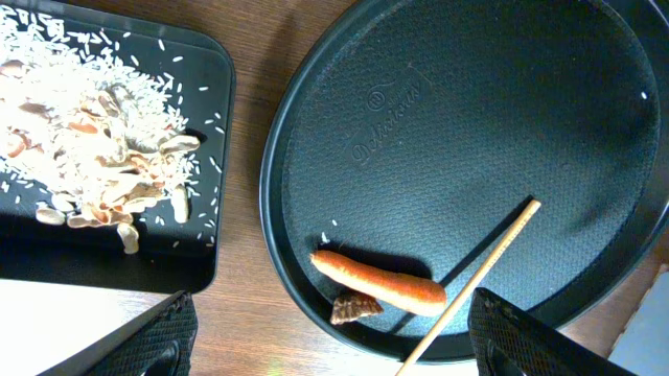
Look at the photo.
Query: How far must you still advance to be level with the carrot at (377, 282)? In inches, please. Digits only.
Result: 6.3
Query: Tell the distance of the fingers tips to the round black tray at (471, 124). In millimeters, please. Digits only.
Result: 226
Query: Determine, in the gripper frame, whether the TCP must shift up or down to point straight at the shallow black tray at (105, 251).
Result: down
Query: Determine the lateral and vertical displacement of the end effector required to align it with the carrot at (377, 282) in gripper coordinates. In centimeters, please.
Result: right: 3.7 and down: 13.2
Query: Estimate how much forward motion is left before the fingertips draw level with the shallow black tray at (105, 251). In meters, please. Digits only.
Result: 0.151
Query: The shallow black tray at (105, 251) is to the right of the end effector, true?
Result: No
